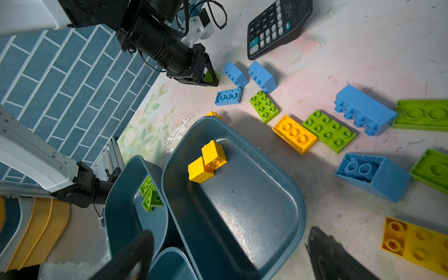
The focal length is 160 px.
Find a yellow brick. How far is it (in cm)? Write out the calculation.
Pixel: (290, 130)
Endpoints: (279, 120), (310, 147)
Size in the image = √((310 − 279)² + (147 − 120)²) = 41 px
Real size ≈ 6.6 cm
Depth = focal length × real size / size in the image = 160 × 6.6 / 41 = 25.8 cm
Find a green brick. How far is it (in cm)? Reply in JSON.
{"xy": [332, 133], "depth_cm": 22.2}
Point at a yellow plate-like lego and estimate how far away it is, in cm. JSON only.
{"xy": [402, 236], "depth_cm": 15.3}
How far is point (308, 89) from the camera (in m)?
0.274
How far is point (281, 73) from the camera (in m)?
0.316
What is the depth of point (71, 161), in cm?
36.5
